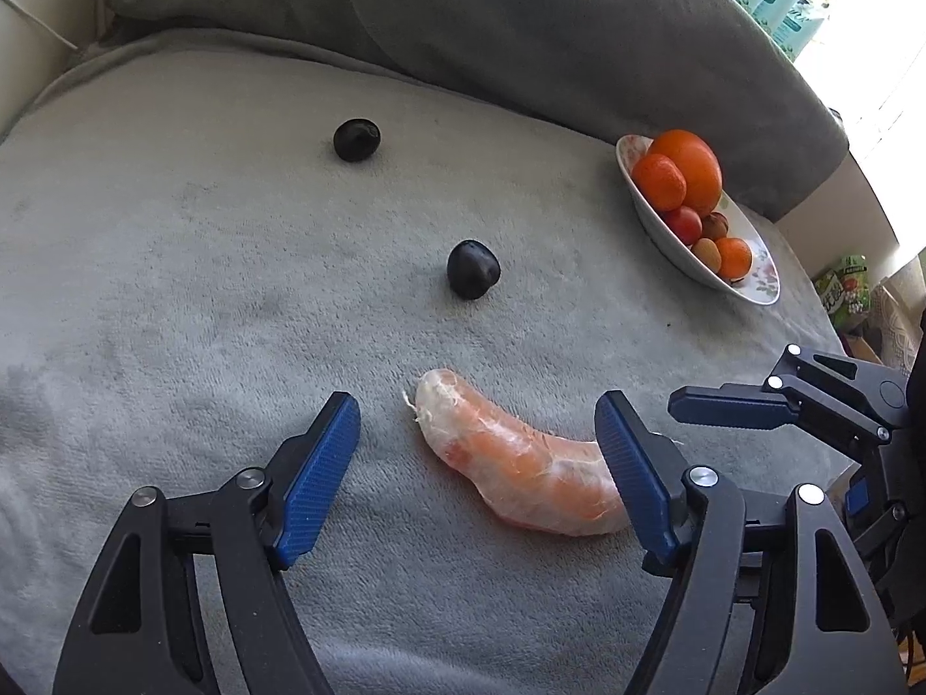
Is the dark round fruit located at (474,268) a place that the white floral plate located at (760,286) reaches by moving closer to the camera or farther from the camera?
Closer.

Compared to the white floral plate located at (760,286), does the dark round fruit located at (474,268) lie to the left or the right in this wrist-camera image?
Left.

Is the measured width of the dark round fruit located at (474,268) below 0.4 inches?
No.

